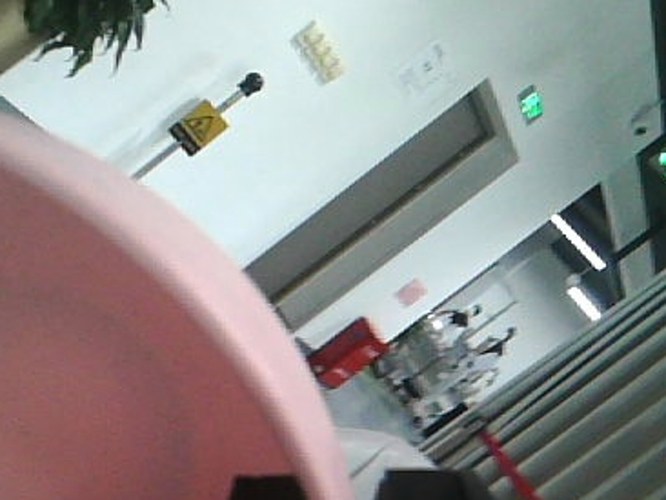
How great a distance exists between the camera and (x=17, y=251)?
14.1 centimetres

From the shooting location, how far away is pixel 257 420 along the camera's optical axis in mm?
142

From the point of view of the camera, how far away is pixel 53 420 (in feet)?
0.52

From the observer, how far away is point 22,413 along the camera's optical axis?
6.27 inches

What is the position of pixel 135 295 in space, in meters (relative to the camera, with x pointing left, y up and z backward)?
(0.031, -0.007, -0.142)

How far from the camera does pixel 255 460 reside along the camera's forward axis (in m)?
0.15

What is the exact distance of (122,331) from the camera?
0.15 m

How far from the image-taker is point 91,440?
0.520ft

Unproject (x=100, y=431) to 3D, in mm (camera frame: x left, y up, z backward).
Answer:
(41, -32, -157)

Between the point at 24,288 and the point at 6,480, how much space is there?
0.127 ft

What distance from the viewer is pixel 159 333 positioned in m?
0.15

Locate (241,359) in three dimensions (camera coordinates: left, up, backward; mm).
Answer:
(10, -12, -99)

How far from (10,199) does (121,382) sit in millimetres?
40

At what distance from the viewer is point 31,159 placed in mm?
99
